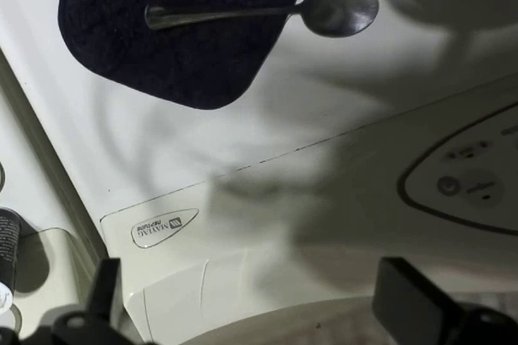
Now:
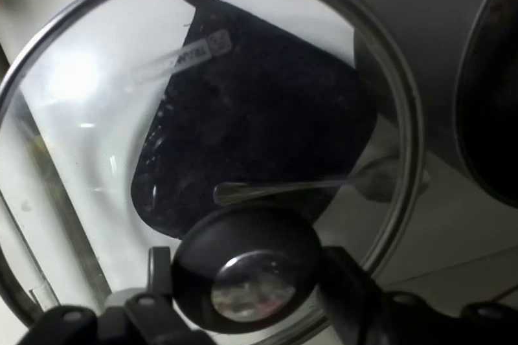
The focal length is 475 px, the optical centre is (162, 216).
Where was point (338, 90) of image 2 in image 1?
out of view
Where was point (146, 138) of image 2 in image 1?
out of view
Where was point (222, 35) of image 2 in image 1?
out of view
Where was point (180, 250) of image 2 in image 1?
moved
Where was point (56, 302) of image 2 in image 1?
out of view
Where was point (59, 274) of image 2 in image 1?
out of view
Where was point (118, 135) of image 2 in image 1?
out of view
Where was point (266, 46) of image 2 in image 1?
out of view
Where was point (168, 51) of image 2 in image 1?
out of view
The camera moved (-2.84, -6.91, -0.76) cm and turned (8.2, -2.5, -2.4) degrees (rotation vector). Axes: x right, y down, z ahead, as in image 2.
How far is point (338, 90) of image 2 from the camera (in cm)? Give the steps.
Match in image 1: out of view, so can't triangulate
Estimated depth: about 31.8 cm
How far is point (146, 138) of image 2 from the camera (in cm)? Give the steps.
Match in image 1: out of view, so can't triangulate
Estimated depth: about 32.4 cm
